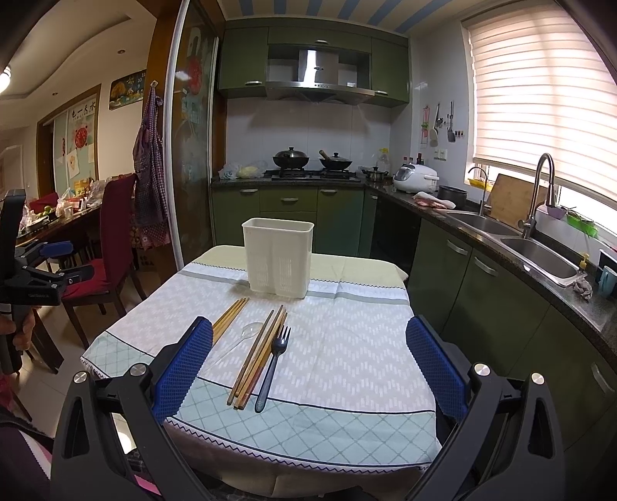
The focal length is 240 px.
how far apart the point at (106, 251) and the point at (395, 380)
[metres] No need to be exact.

1.28 meters

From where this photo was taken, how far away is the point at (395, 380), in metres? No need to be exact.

0.31 meters

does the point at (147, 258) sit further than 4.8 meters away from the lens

nope

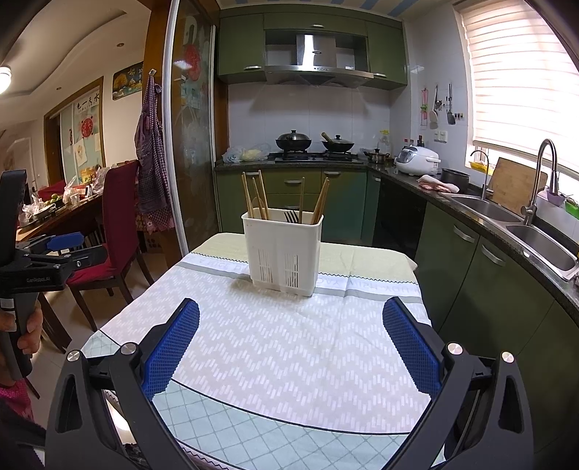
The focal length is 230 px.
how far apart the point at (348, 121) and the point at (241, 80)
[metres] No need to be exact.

1.16 meters

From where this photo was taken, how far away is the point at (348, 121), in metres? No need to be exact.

2.08 meters

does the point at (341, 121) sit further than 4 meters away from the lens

nope

